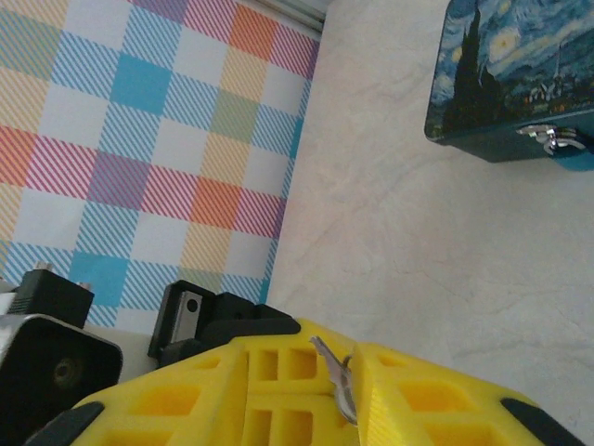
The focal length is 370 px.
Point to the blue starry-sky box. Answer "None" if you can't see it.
(510, 74)
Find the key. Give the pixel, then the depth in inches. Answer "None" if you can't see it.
(336, 381), 4.2 in
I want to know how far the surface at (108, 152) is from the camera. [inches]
around 24.5 in
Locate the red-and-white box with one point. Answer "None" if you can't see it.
None
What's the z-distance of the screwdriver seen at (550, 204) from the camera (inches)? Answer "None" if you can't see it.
None
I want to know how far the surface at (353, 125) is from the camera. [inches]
around 21.4 in
